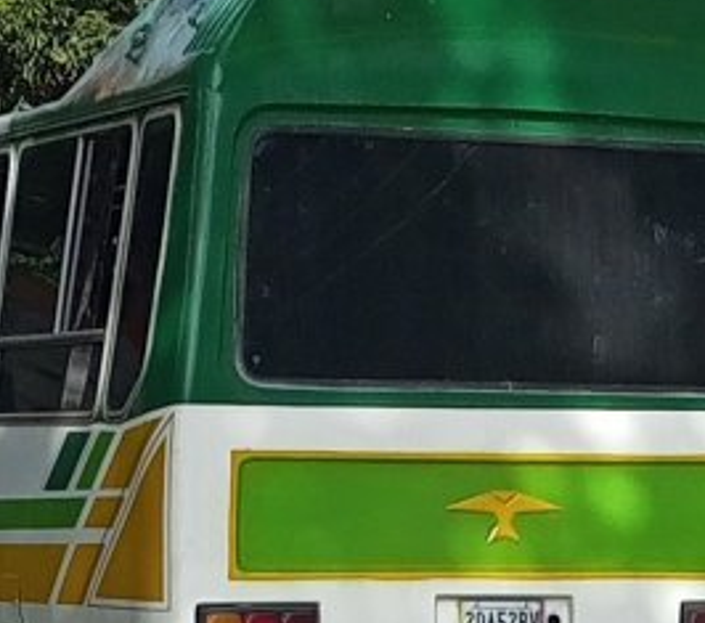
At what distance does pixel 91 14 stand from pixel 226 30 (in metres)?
16.6

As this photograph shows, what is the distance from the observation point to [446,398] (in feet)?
31.4

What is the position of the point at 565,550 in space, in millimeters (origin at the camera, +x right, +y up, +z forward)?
(713, -798, 9611)

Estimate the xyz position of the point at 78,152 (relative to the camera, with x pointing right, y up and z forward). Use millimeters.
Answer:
(-974, 565, 10180)

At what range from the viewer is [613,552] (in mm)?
9687

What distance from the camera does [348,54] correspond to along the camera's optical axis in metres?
9.59

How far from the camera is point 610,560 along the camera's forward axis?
9.68 m

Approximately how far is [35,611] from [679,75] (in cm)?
295

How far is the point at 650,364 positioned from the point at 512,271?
593 millimetres

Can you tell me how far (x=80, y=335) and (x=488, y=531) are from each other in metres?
1.60

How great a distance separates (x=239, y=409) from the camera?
30.4 feet

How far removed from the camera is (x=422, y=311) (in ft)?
31.7

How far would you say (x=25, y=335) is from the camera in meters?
10.4

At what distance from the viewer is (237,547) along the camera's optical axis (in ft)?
30.2

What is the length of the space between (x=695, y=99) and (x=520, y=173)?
71 cm

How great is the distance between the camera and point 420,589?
941cm

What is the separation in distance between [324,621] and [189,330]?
104 cm

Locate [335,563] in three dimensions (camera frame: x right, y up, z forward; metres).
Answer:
(-0.06, -0.82, 9.31)
